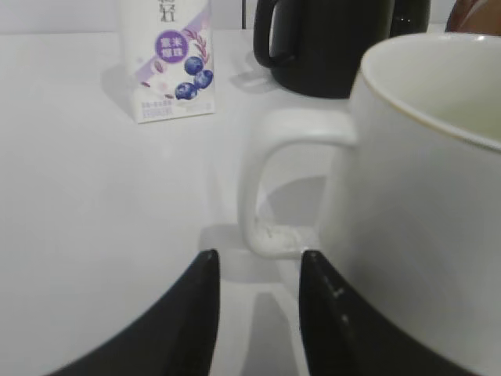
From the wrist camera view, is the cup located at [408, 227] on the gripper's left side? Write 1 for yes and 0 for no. 0
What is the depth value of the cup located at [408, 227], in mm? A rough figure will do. 95 millimetres
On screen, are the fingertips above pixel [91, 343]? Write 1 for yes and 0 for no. 1
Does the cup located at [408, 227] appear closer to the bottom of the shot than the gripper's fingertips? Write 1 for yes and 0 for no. 0
